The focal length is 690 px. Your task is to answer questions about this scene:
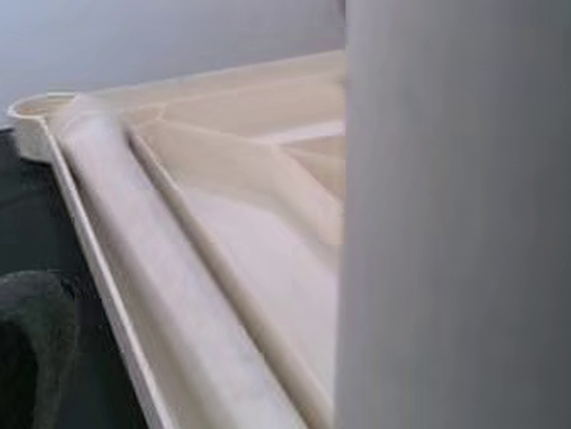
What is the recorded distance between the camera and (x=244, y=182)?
1.135 feet

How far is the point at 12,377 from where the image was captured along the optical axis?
73 mm

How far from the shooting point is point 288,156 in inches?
13.82

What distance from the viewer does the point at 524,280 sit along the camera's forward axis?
0.087 meters

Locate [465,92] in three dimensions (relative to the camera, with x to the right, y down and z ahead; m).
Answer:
(0.022, -0.015, 0.086)

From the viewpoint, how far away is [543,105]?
80 millimetres

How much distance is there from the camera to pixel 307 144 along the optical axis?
0.365 metres

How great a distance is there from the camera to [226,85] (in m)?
0.494

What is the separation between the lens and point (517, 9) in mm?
77

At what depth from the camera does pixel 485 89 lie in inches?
3.30
